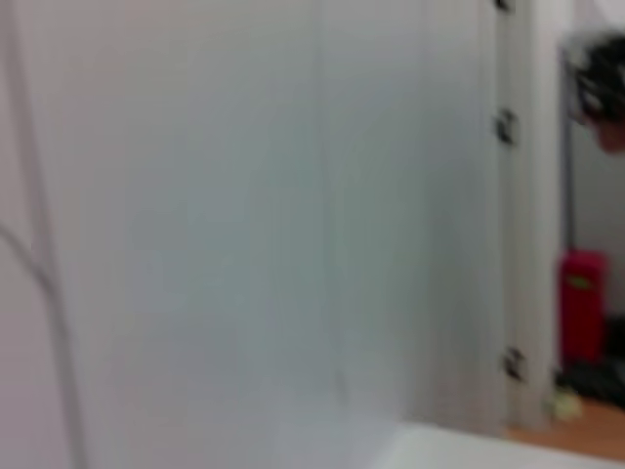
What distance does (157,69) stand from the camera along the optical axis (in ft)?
1.39

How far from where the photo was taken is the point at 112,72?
390 millimetres

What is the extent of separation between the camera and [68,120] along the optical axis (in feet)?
1.20

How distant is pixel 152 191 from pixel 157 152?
28mm

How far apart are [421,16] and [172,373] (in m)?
0.59

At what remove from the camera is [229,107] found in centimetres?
48.7

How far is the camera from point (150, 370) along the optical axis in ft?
1.41

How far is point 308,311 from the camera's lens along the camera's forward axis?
601 millimetres

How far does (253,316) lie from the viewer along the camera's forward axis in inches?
20.78

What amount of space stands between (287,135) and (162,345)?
0.23m

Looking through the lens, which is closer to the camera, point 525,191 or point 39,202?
point 39,202

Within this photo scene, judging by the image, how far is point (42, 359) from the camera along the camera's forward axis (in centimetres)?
36.0

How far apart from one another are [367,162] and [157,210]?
326mm

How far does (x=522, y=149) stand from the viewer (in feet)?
3.81

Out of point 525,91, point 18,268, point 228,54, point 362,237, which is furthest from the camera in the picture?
point 525,91

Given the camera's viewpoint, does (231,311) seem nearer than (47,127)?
No

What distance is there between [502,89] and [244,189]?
78.9 centimetres

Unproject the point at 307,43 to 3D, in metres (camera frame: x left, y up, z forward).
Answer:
(-0.001, 0.187, 0.577)

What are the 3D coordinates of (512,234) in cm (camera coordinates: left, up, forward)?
(-42.2, 0.4, 122.4)

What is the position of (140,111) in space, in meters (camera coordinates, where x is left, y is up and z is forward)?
(0.114, 0.086, 0.411)

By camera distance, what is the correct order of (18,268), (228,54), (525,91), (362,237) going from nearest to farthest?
(18,268) < (228,54) < (362,237) < (525,91)

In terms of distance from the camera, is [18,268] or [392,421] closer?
[18,268]

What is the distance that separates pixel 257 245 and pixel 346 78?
22.9 cm
